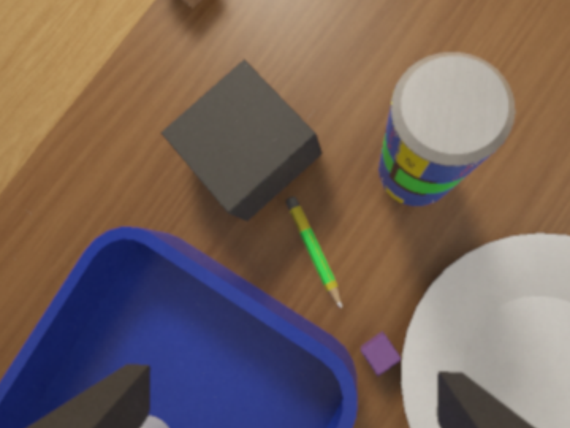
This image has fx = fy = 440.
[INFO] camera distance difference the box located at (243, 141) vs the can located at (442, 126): 4 inches
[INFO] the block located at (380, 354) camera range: 11 inches
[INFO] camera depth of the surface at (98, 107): 14 inches
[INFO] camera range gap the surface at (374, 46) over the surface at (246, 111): 2 inches
